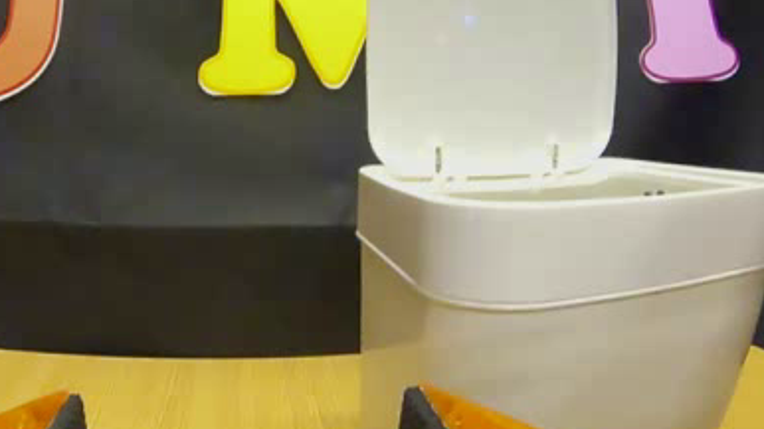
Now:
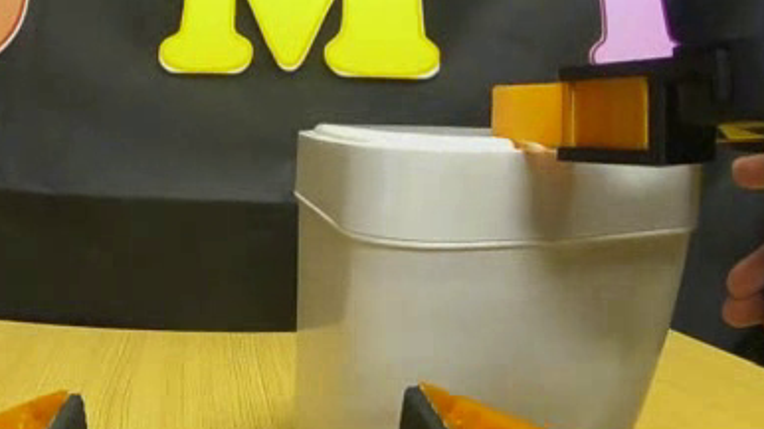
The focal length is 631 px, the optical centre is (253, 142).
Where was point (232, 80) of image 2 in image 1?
[276, 100]
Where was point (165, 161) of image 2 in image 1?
[212, 186]
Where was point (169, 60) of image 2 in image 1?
[210, 82]
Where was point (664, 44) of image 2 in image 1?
[714, 45]
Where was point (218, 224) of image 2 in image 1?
[270, 249]
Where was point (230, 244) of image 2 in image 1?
[284, 269]
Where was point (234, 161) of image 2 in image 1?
[283, 184]
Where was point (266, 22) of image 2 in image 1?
[308, 39]
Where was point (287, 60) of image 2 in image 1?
[332, 78]
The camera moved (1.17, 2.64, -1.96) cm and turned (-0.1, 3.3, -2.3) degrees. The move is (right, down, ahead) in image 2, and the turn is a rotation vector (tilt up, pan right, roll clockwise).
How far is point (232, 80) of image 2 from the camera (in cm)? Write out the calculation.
Match in image 1: (276, 100)
Lens distortion: too large to triangulate
Depth by eye ≈ 69.9 cm
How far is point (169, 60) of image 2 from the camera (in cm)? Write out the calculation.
Match in image 1: (210, 82)
Lens distortion: too large to triangulate
Depth by eye ≈ 69.5 cm
